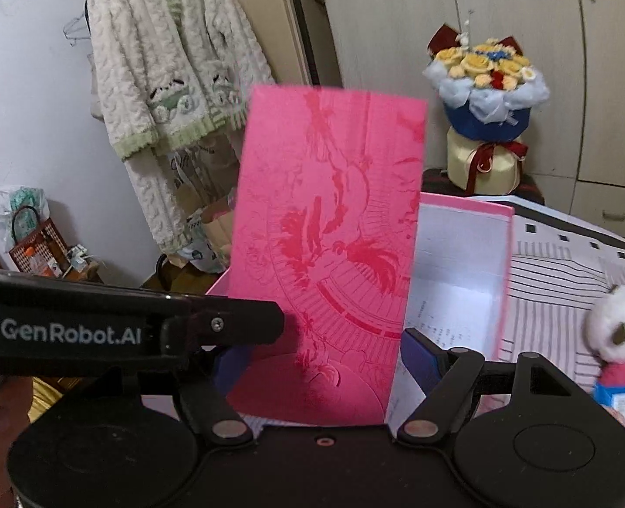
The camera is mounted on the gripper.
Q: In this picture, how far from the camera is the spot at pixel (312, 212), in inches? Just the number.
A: 5.7
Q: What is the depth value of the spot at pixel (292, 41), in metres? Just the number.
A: 0.913
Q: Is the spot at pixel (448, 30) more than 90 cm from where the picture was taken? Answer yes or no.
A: no
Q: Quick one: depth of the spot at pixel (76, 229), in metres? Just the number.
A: 1.116
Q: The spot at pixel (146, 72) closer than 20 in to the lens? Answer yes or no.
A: no
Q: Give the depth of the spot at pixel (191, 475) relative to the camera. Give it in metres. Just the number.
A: 0.043
